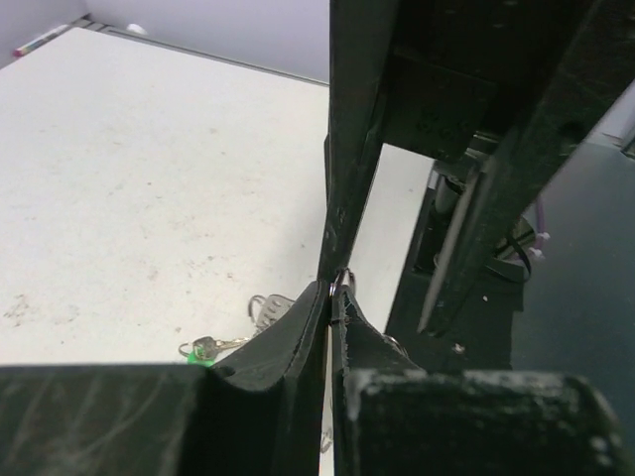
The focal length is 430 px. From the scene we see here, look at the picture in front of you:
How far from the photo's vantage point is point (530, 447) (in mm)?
29

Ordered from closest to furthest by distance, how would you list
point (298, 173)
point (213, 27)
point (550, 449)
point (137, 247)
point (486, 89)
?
point (550, 449) < point (486, 89) < point (137, 247) < point (298, 173) < point (213, 27)

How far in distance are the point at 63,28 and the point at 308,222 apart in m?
0.672

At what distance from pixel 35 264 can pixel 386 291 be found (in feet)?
1.244

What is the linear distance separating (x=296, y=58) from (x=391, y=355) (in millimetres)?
793

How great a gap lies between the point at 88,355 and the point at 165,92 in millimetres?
447

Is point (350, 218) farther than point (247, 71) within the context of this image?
No

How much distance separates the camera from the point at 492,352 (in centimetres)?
41.9

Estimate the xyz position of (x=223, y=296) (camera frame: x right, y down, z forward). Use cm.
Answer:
(-9.7, 6.1, 45.7)

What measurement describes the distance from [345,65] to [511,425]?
0.388 ft

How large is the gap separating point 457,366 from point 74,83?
2.307ft

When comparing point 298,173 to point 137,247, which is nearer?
point 137,247

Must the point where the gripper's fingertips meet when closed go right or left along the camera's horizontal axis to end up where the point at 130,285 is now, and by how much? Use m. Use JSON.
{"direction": "left", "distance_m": 0.201}

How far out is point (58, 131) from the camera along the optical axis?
62.6cm

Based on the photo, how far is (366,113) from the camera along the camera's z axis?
133mm

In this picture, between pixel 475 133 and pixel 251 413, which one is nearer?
pixel 251 413

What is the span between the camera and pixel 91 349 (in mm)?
414

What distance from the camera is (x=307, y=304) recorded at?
0.119 meters

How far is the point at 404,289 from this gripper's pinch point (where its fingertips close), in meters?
0.334

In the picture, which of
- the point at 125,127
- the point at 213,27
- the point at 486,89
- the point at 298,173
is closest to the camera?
the point at 486,89

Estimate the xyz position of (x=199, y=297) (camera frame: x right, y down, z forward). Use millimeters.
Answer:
(-121, 61, 455)

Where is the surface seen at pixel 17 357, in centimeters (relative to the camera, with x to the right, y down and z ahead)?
(-27.5, 11.0, 40.8)

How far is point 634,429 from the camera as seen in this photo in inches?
14.76

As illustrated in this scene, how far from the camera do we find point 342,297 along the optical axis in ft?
0.416

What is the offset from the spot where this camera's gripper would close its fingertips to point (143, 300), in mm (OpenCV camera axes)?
(-183, 46, 302)

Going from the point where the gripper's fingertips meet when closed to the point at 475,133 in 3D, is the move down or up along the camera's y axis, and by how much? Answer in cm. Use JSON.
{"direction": "up", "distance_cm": 5.5}

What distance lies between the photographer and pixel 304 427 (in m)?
0.084
